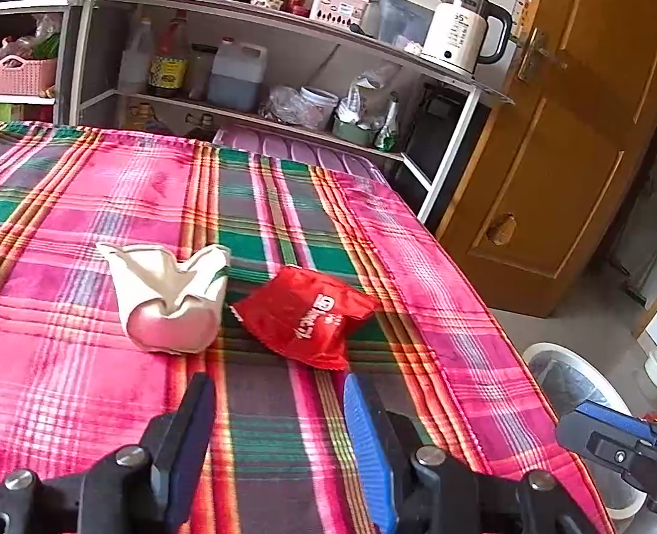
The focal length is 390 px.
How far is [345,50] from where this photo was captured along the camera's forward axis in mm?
1201

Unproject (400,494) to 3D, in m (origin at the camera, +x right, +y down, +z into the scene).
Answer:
(0.016, 0.046, 0.068)

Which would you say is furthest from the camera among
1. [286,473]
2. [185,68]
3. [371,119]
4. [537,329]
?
[537,329]

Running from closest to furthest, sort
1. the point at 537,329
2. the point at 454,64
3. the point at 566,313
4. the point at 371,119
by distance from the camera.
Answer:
1. the point at 454,64
2. the point at 371,119
3. the point at 537,329
4. the point at 566,313

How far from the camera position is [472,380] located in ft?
0.840

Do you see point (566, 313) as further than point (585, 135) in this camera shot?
Yes

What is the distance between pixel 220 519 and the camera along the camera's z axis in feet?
0.418

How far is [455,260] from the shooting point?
1284 mm

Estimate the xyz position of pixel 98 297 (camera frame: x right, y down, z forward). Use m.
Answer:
(-0.135, 0.018, 0.199)

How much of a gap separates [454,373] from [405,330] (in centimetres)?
4.8

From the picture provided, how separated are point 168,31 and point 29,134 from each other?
2.650 feet

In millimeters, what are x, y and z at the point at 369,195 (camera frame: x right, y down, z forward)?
(52, -90, 482)

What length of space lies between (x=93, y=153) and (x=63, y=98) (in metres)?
0.637

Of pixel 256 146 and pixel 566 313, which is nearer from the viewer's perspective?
pixel 256 146

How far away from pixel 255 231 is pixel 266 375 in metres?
0.149

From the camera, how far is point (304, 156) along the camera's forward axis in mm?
1142

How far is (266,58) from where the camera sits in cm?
106.4

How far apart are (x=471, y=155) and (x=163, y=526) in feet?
4.002

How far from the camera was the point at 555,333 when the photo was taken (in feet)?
4.976

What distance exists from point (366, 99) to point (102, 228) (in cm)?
103.1

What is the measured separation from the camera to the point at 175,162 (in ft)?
1.262

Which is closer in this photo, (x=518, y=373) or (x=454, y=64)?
(x=518, y=373)

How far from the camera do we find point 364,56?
1.218 m
